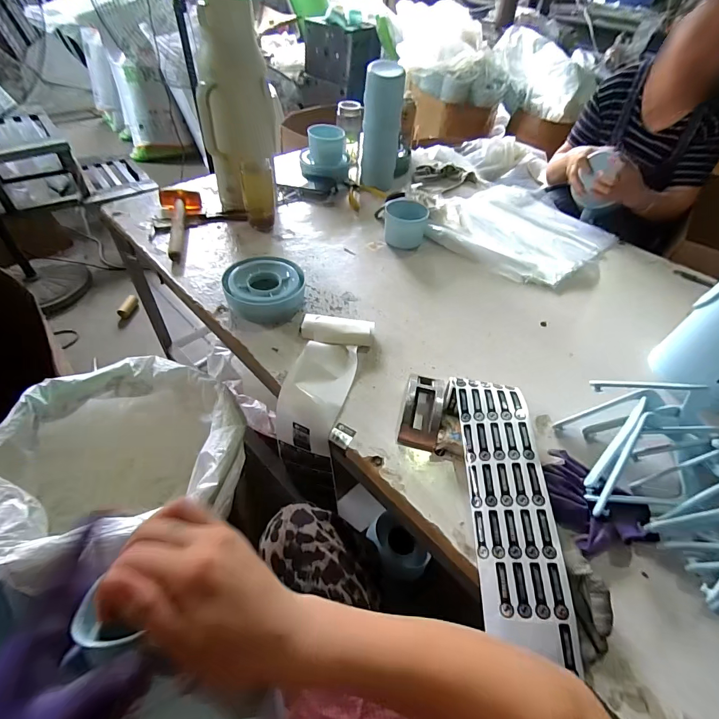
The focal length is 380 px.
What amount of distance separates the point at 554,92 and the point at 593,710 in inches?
94.38

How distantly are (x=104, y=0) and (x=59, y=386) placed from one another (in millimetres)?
2346

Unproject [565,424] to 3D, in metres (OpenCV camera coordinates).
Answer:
(0.326, 0.104, 0.598)

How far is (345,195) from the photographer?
106.7cm

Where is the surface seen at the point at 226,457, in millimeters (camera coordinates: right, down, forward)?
(-222, 164, 631)

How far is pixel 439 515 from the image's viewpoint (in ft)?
1.648

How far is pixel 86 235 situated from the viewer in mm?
1818

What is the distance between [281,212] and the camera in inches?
39.89

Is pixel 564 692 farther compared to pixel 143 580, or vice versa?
pixel 564 692

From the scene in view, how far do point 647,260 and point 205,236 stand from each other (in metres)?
1.061

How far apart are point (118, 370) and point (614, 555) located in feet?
2.665

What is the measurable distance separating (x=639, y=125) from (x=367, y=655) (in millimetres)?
1415

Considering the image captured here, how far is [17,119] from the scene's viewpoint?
1.572 meters

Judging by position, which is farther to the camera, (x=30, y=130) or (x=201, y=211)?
(x=30, y=130)

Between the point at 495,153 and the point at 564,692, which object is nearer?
the point at 564,692

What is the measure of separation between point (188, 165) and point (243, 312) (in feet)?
5.641

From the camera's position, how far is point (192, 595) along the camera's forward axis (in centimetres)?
22.3

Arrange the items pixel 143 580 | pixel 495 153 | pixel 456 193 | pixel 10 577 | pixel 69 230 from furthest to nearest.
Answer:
pixel 69 230 > pixel 495 153 > pixel 456 193 > pixel 10 577 > pixel 143 580

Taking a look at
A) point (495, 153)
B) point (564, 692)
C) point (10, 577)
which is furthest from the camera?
point (495, 153)

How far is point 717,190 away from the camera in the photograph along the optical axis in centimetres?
139.7

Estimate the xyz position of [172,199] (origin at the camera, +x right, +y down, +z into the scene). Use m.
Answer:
(-0.454, -0.388, 0.915)

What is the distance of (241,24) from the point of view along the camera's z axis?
737 mm

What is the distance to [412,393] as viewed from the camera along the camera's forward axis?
0.588m
